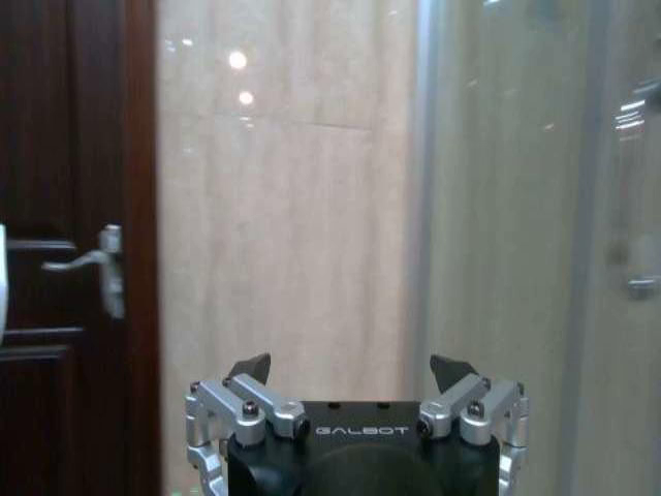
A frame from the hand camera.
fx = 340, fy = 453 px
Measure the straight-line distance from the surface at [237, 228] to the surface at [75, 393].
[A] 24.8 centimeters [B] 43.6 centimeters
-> [B] 43.6 centimeters
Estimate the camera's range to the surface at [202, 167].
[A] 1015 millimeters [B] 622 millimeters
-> [B] 622 millimeters
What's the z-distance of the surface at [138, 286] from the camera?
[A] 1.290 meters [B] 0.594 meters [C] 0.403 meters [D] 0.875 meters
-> [B] 0.594 meters
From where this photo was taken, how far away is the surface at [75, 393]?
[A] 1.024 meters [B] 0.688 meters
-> [B] 0.688 meters
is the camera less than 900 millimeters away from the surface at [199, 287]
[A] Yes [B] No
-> [A] Yes
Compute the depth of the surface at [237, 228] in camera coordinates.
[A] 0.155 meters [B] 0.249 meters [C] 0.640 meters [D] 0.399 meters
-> [C] 0.640 meters
